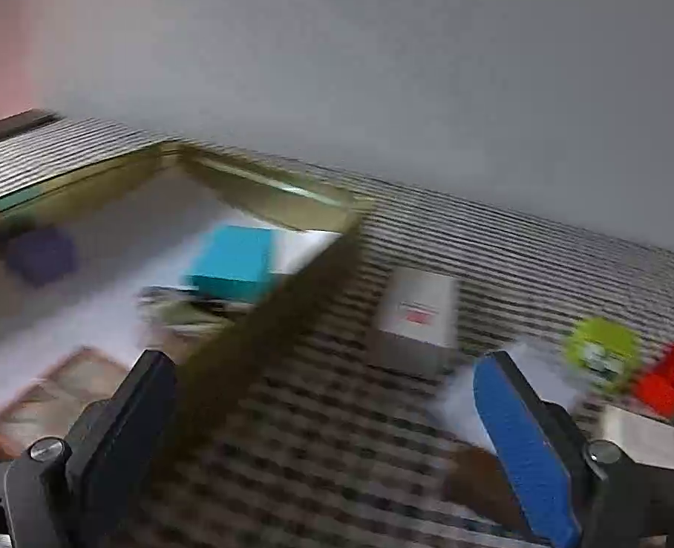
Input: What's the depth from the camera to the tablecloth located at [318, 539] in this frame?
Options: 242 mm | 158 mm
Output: 158 mm
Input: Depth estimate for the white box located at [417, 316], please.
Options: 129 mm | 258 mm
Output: 258 mm
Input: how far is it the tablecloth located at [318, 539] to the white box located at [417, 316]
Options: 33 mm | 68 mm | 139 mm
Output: 139 mm
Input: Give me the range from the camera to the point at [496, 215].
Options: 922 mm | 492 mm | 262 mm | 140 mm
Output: 492 mm
